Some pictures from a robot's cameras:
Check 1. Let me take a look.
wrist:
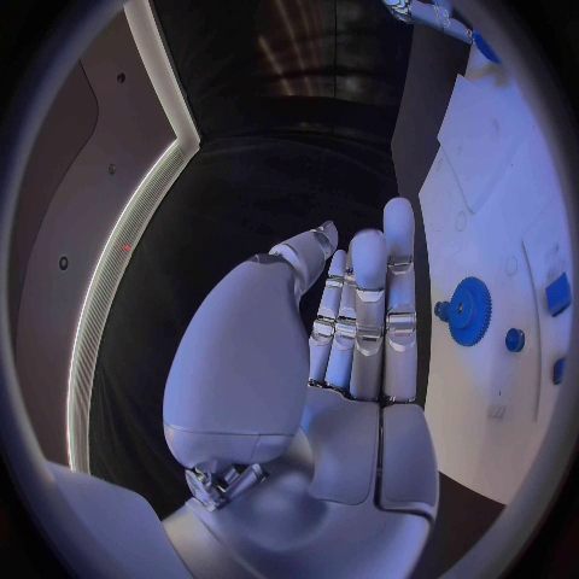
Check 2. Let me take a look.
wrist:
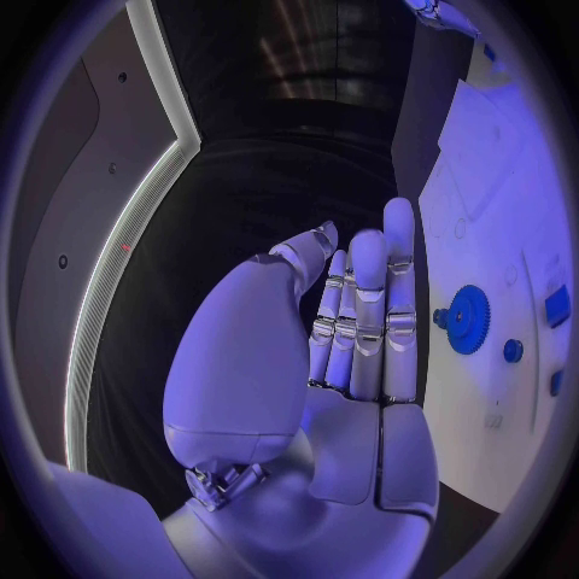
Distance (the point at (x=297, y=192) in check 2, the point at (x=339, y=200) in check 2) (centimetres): 21.7
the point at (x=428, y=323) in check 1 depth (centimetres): 19.9
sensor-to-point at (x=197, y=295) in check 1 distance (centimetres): 70.1
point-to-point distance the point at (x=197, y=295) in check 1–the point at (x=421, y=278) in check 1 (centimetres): 82.0
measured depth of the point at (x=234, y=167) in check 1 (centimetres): 92.8
